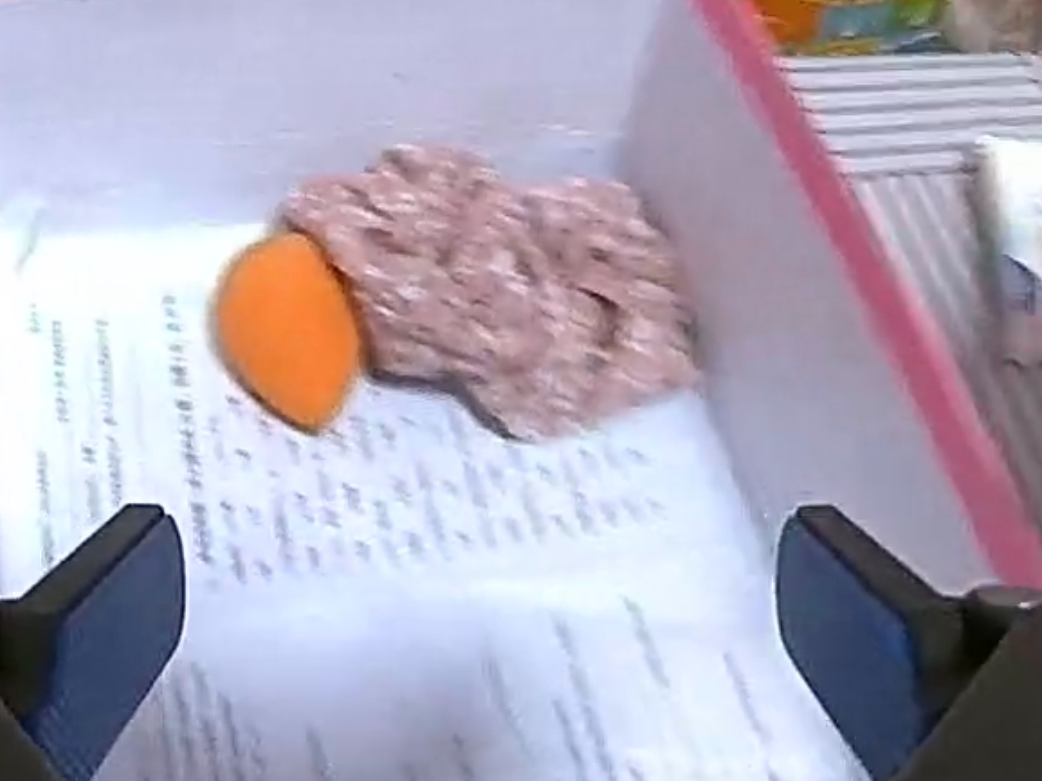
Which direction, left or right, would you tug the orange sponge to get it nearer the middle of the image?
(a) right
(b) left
(a) right

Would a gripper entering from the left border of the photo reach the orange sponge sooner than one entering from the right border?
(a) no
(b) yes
(b) yes

